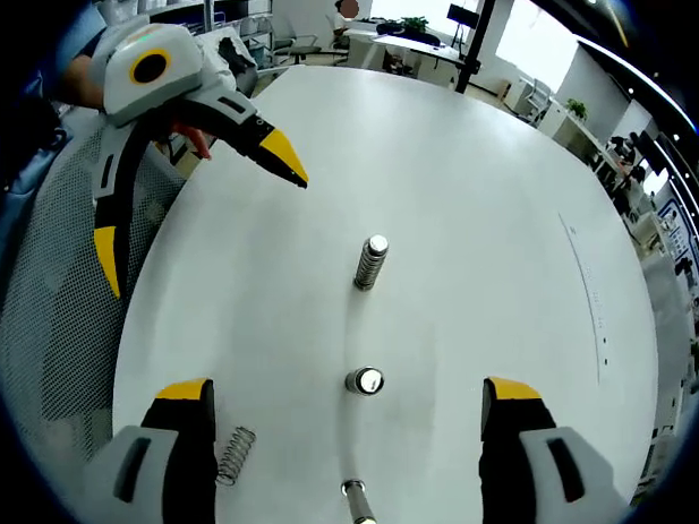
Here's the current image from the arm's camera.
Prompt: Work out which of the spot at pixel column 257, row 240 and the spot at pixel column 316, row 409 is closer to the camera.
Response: The spot at pixel column 316, row 409, I think.

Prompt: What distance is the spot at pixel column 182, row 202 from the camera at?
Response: Close to 21.9 cm.

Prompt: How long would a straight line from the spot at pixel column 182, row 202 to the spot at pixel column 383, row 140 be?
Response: 27.0 cm or so.

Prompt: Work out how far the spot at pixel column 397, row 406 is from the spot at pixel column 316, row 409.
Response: That's roughly 5.8 cm.

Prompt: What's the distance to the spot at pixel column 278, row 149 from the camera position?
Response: Approximately 15.1 cm.

